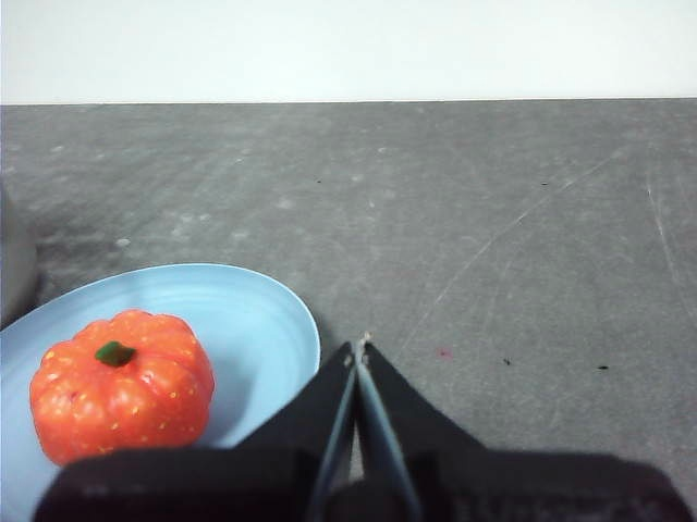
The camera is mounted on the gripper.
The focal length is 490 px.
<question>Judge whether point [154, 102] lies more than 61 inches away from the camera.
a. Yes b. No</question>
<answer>b.</answer>
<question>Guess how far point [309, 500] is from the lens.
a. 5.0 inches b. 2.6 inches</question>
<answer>b.</answer>
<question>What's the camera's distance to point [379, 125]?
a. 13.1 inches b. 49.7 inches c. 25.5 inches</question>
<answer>c.</answer>
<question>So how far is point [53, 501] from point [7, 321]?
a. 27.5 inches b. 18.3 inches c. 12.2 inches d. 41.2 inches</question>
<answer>c.</answer>
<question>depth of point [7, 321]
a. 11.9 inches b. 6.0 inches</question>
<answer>a.</answer>
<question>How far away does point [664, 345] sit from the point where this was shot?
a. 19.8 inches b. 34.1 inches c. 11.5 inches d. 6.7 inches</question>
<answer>c.</answer>
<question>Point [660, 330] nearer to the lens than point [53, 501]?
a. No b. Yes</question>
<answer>a.</answer>
